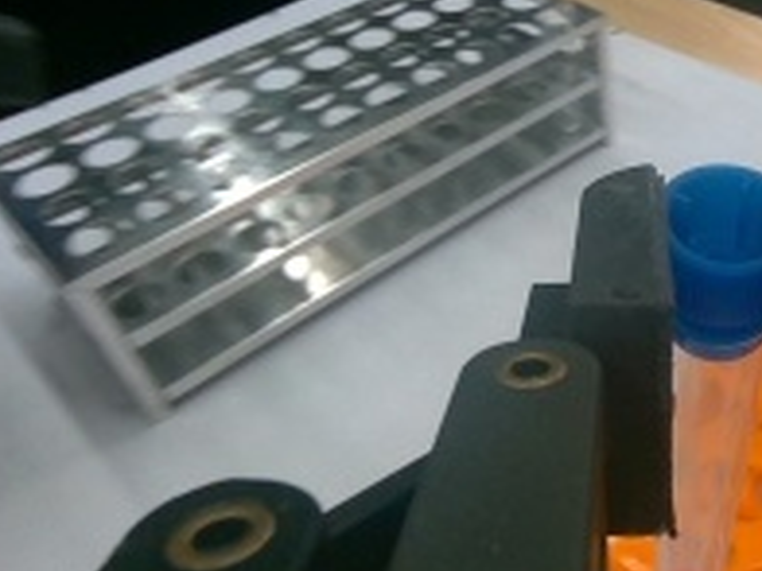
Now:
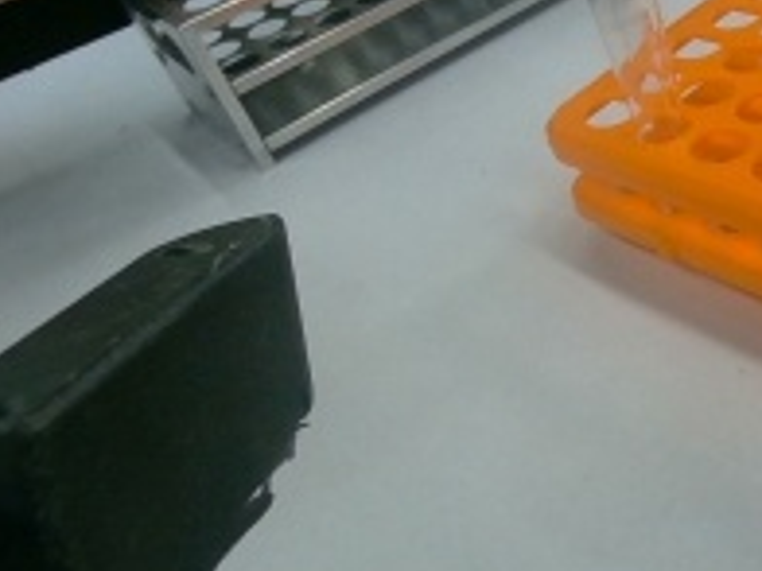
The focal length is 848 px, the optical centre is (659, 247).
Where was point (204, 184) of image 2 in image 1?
[76, 436]
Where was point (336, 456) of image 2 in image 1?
out of view
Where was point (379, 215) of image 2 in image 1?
hidden
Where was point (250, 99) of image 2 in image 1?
[151, 348]
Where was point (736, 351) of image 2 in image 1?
out of view
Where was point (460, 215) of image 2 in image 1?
hidden
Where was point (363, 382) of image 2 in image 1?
out of view
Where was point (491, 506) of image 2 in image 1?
out of view
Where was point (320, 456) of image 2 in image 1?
out of view
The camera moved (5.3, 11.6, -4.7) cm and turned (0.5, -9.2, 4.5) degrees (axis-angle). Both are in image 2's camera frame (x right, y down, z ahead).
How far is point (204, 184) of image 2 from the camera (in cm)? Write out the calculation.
Same point in image 1: (76, 436)
Lens distortion: small
Corrected for the turn = (76, 436) rotated by (-0.5, 9.2, -4.5) degrees = (272, 463)
Parallax in y = 463 - 184 = 279 px
Pixels from centre = 463 - 247 = 216 px
Depth = (focal length * move down - pixels from centre * move ahead) / parallax = (848 * 11.6 - 216 * (-4.7)) / 279 = (9836.8 - (-1015.2)) / 279 = 10852 / 279 = 38.9 cm
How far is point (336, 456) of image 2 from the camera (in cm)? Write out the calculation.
Same point in image 1: out of view, so can't triangulate
Depth by eye: about 24.9 cm
